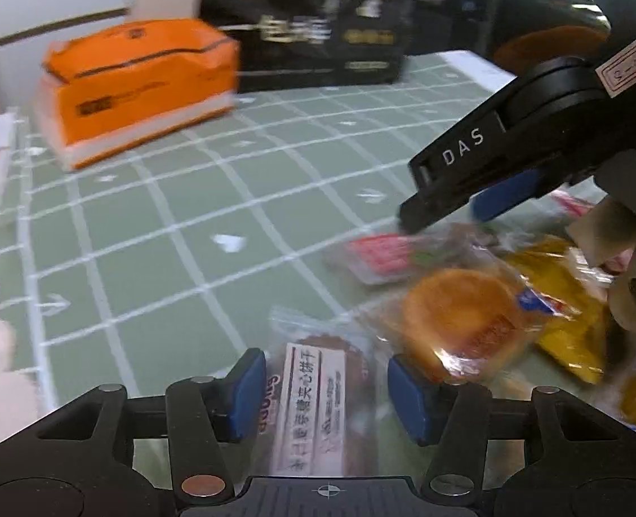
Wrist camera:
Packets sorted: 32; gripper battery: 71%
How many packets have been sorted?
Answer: 32 packets
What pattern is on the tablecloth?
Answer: White grid lines and small hearts
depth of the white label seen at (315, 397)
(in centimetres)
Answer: Approx. 16.1 centimetres
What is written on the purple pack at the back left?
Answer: The pack there is orange, not purple
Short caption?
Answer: Robot gripper over wrapped snacks
